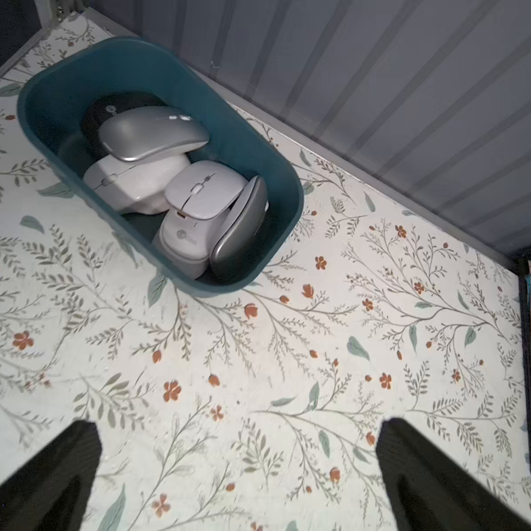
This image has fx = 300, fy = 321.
<question>Would the hand remain short of the storage box seen at [277, 181] following a 60 cm forward move along its axis?</question>
<answer>No</answer>
<question>Would the hand remain short of the silver mouse seen at [152, 133] following a 40 cm forward move along its axis?</question>
<answer>No</answer>
<question>The storage box seen at [277, 181]: left or right of the hand?</question>
<answer>Right</answer>
<question>which direction should the robot hand go, and how much, to face the silver mouse seen at [152, 133] straight on</question>
<answer>Left 7.7 cm, up 6.5 cm</answer>
